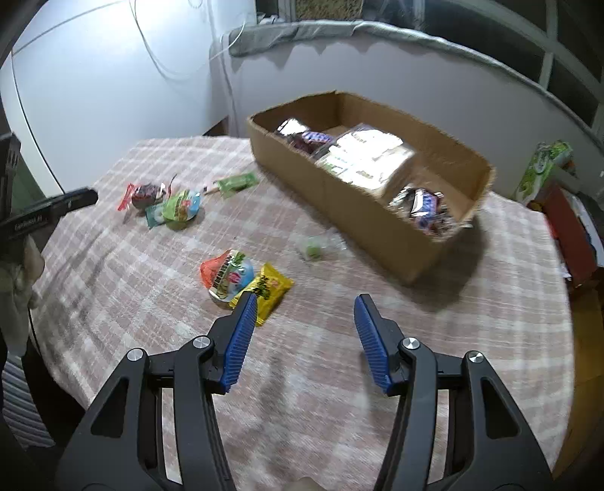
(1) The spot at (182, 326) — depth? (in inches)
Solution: 6.3
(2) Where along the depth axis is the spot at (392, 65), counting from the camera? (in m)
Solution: 0.467
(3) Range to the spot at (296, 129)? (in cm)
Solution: 26.4
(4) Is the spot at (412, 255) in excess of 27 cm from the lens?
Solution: no
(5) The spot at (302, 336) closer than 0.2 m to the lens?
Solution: yes
